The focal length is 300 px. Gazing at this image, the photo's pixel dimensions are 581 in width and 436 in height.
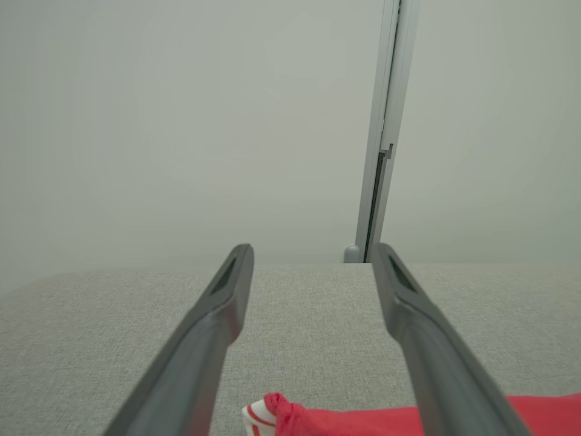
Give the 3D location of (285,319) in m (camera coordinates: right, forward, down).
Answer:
(-0.005, 0.304, 0.106)

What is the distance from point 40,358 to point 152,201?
470mm

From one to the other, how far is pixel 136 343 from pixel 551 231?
0.992 meters

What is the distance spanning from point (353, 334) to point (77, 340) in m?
0.262

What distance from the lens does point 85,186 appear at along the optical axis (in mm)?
680

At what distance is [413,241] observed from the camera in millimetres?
753

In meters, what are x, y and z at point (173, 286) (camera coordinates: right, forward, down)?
(-0.144, 0.374, 0.086)

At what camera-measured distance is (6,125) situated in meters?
0.628

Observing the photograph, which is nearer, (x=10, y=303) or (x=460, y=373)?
(x=460, y=373)

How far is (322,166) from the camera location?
2.232 feet

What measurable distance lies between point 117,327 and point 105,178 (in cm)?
48.2

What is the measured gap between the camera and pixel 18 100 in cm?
61.3

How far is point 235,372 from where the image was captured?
0.793 ft

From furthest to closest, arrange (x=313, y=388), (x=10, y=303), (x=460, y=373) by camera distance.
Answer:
1. (x=10, y=303)
2. (x=313, y=388)
3. (x=460, y=373)

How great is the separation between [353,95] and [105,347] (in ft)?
1.969

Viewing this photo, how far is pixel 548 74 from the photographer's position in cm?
60.3

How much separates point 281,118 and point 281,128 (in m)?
0.020

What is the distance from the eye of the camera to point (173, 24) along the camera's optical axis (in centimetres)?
57.8

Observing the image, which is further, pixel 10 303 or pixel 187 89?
pixel 187 89

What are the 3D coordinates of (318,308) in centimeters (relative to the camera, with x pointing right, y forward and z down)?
(3.1, 32.1, 10.1)

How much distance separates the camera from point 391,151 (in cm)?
67.1

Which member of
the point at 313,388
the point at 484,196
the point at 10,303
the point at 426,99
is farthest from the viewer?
the point at 484,196

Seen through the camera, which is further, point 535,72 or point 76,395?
point 535,72
